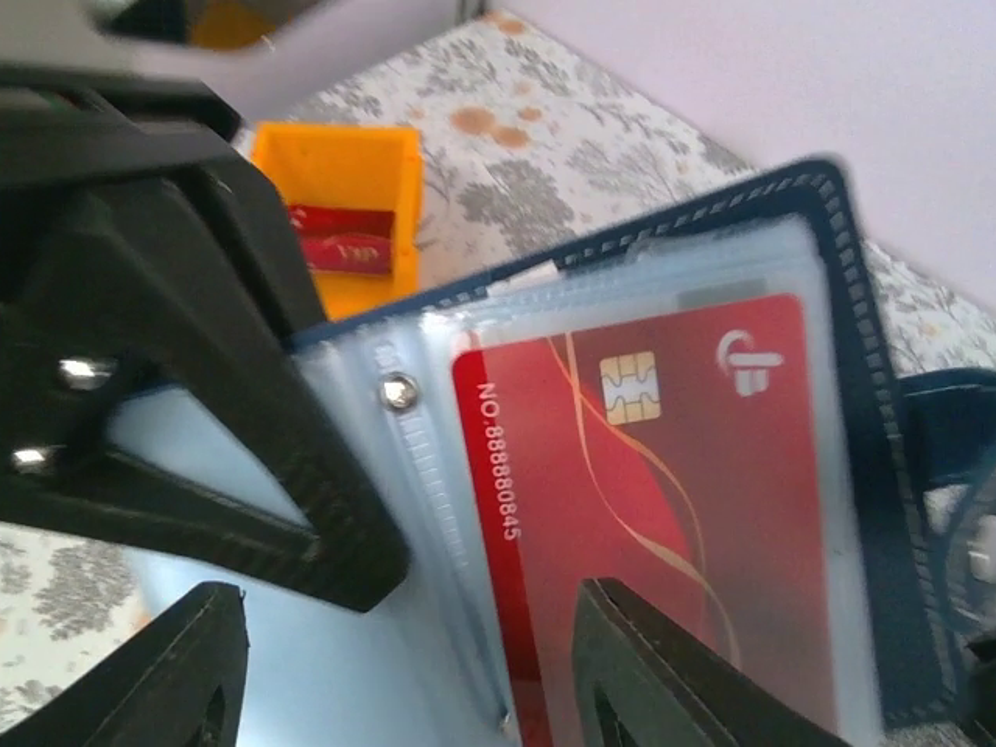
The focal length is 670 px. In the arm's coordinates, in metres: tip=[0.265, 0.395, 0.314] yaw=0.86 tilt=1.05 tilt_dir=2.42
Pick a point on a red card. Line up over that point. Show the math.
Red card: pixel (674, 515)
Going straight down, the gripper lands at: (417, 664)
Error right in the picture ≈ 0.043 m
Error up in the picture ≈ 0.019 m
Picture right, in the arm's axes = (cos(yaw), sin(yaw)) = (cos(0.86), sin(0.86)) = (0.652, 0.758)
Picture up, in the arm's axes = (-sin(yaw), cos(yaw)) = (-0.758, 0.652)
Move = error right × picture right + error up × picture up = 0.043 × (0.652, 0.758) + 0.019 × (-0.758, 0.652) = (0.014, 0.045) m
Target = tip + move = (0.265, 0.395) + (0.014, 0.045) = (0.279, 0.440) m
Length of the move = √(0.014² + 0.045²) = 0.047 m
Lined up before moving (within 0.02 m)? 0.047 ≥ 0.02, so no
